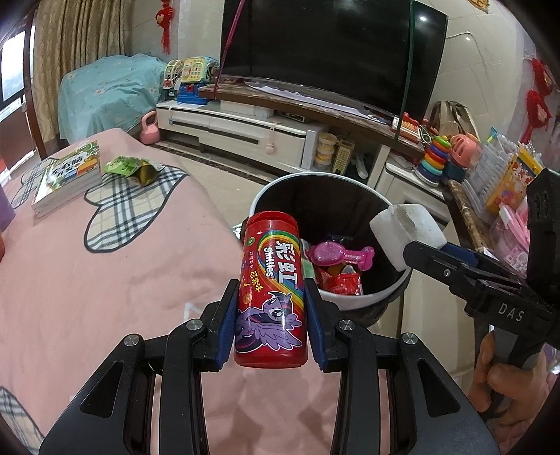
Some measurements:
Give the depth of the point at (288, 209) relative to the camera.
Depth: 32.3 centimeters.
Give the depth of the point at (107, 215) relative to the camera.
Depth: 24.3 centimeters.
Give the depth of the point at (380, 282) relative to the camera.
Depth: 24.6 centimeters.
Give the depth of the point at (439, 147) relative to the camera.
Depth: 66.7 centimeters.
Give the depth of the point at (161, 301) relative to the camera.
Depth: 17.8 centimeters.
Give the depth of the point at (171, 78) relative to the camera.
Depth: 117.5 centimeters.
